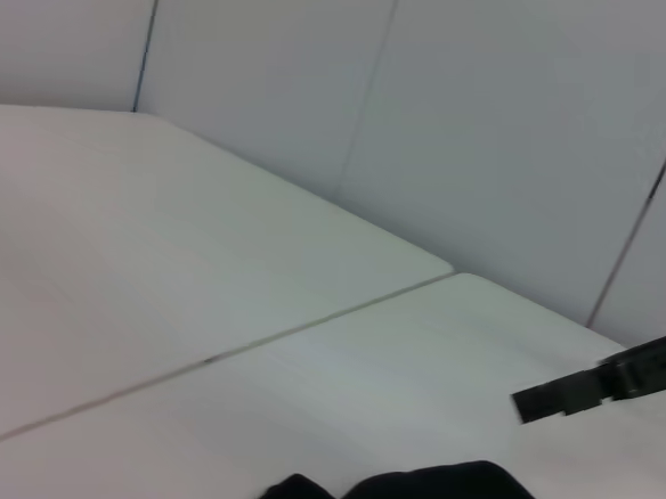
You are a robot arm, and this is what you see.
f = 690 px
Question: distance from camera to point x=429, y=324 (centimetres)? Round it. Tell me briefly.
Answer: The camera is separated from point x=429, y=324 by 68 cm.

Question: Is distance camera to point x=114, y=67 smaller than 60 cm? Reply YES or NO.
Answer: NO

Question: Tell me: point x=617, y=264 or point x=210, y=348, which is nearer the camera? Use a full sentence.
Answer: When point x=617, y=264 and point x=210, y=348 are compared by distance to the camera, the closer is point x=210, y=348.

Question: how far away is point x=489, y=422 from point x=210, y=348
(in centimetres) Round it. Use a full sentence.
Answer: In the real scene, point x=210, y=348 and point x=489, y=422 are separated by 22 cm, point to point.

